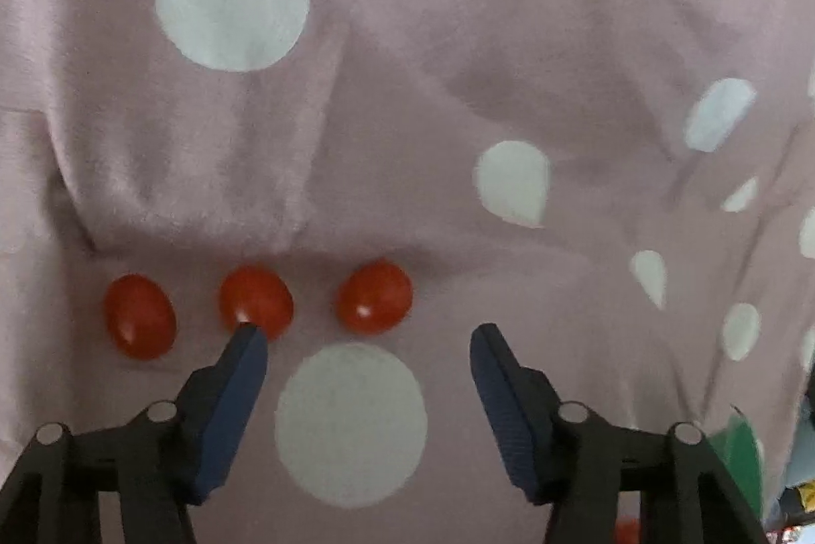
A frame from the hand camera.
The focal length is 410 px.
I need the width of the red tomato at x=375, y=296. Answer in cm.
Roughly 3.3cm
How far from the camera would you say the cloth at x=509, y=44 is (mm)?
Roughly 187mm
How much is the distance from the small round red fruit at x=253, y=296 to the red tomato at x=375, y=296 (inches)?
Roughly 1.9in
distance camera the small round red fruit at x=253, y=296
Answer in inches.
Roughly 5.5in
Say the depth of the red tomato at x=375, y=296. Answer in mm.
Roughly 160mm
